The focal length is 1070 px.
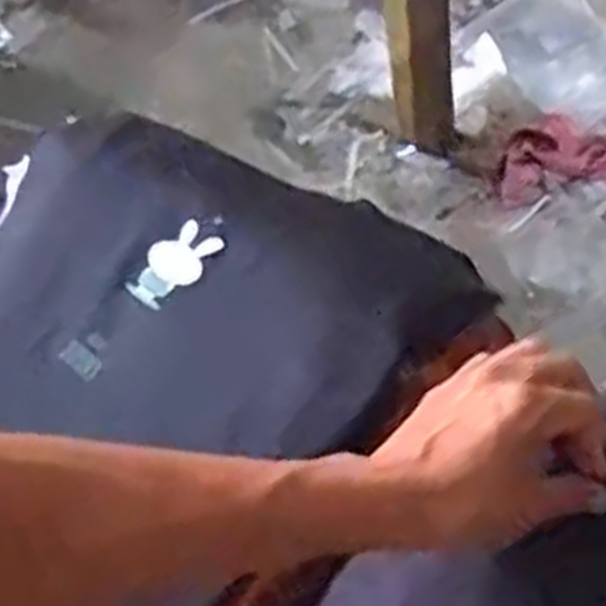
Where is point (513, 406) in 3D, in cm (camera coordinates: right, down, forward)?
(10.4, 5.1, 52.8)

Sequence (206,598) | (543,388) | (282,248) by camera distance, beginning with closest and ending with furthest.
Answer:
(543,388)
(206,598)
(282,248)

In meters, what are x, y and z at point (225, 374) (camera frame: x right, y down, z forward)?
(-0.053, 0.049, 0.734)

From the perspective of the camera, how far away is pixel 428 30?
62.72 inches

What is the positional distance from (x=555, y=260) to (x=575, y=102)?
0.304m

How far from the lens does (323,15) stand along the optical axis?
206.4 cm

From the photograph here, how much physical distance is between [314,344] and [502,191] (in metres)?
1.113

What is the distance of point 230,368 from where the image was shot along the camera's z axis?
735mm

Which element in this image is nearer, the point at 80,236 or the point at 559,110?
the point at 80,236

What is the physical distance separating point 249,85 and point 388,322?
1416 millimetres

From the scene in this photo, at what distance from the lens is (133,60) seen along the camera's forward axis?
2.055 meters

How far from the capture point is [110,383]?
0.757 meters

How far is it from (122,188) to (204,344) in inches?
5.65

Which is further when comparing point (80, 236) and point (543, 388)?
point (80, 236)

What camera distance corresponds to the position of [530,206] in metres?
1.749

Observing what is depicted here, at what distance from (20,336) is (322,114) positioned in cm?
121.8

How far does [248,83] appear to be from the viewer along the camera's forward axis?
2054 millimetres

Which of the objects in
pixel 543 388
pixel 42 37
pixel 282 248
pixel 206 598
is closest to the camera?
pixel 543 388

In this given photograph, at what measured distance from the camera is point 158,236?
0.781m

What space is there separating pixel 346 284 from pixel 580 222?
3.550 feet

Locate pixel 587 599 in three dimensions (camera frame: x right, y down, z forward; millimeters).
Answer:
(149, 155, 560)

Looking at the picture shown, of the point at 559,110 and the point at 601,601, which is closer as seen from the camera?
the point at 601,601

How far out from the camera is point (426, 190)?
178.5 centimetres
